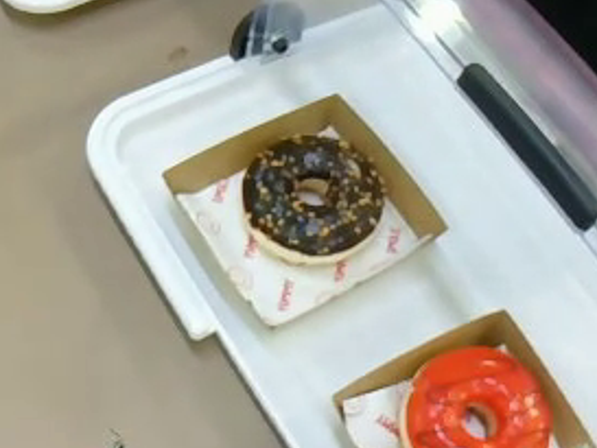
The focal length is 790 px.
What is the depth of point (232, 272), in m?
0.499
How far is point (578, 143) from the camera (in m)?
0.365
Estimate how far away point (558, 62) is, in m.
0.400
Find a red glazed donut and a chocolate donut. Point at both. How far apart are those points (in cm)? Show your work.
Red glazed donut: pixel (469, 383), depth: about 45.7 cm
Chocolate donut: pixel (313, 191), depth: about 51.0 cm
Gap in the image plane: about 14.9 cm
Depth gap = 51.0 - 45.7 = 5.3 cm
Distance = sqrt(gap in the image plane^2 + depth gap^2) = sqrt(14.9^2 + 5.3^2) = 15.8 cm
